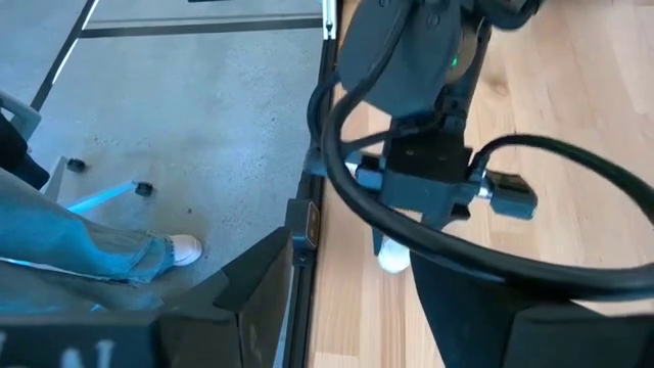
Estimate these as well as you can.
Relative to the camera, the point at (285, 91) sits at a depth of 1.555 metres.
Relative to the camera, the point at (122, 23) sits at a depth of 1.942 metres.
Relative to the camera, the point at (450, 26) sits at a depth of 0.150 metres.
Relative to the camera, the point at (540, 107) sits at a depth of 0.422 metres.
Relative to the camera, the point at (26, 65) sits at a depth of 1.855 metres.
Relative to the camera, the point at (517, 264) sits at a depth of 0.068 metres.
